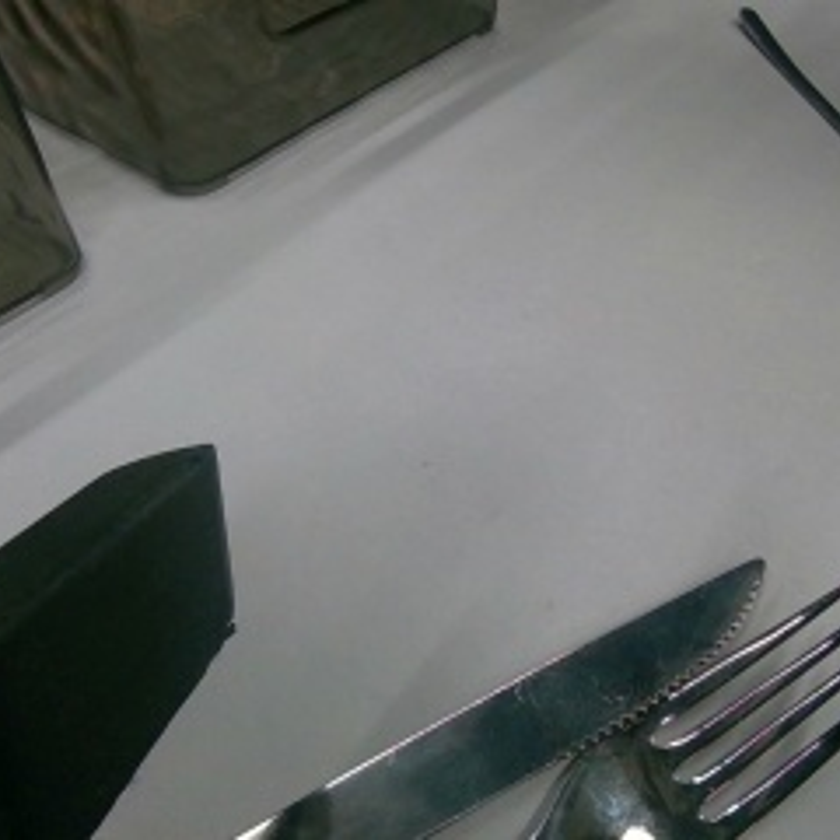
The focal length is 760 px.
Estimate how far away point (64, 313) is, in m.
0.17
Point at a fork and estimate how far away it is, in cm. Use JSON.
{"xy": [624, 796], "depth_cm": 12.2}
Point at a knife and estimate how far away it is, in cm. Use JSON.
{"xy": [425, 782], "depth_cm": 11.8}
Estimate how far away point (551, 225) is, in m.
0.21
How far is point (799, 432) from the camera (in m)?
0.18
